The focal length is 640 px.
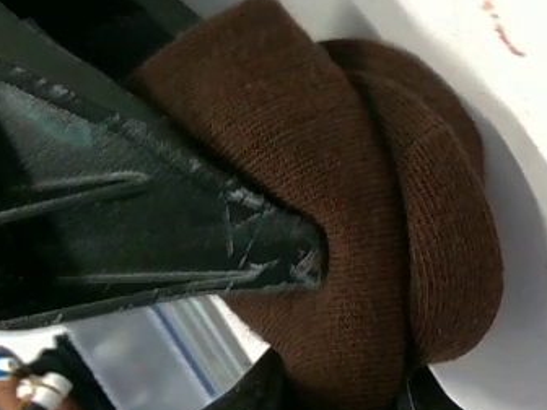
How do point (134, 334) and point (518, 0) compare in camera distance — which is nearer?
point (518, 0)

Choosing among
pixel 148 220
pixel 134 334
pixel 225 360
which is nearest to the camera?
pixel 148 220

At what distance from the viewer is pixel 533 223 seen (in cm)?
11.4

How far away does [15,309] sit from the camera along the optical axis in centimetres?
13.9

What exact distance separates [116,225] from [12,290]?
34mm

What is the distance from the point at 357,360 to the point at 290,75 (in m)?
0.052

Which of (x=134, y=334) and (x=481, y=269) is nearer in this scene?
(x=481, y=269)

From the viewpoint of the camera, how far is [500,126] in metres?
0.111

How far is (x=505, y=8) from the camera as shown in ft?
0.331

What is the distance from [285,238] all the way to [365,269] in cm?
1.5

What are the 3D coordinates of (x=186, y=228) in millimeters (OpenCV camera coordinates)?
(-15, 4, 118)

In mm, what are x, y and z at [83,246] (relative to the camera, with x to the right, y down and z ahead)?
(-37, 9, 133)

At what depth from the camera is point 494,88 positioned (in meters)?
0.109

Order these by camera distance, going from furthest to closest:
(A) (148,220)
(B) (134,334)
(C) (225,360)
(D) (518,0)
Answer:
(B) (134,334) > (C) (225,360) > (A) (148,220) > (D) (518,0)

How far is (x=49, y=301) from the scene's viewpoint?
0.448 feet

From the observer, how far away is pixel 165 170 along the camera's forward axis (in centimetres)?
11.4

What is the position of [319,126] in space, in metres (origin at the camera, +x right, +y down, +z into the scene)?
(0.008, -0.013, 0.112)

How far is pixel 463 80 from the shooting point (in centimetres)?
11.4

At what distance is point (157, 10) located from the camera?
0.479 ft

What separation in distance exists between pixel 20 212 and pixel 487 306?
0.294 feet

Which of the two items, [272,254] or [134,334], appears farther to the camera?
[134,334]

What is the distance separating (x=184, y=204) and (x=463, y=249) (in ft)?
0.162
